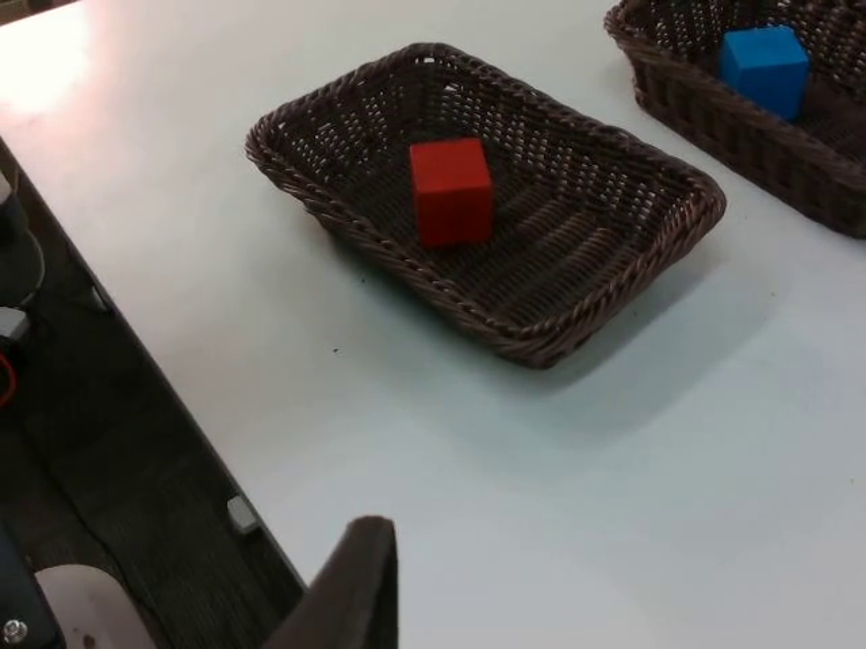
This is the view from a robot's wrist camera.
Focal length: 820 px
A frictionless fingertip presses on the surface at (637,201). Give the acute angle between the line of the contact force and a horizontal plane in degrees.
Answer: 18
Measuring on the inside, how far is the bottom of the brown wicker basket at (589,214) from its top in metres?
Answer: 0.055
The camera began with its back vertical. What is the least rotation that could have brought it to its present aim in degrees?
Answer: 46
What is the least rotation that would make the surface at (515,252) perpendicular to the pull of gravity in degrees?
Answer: 1
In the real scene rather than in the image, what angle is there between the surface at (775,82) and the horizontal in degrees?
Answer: 87
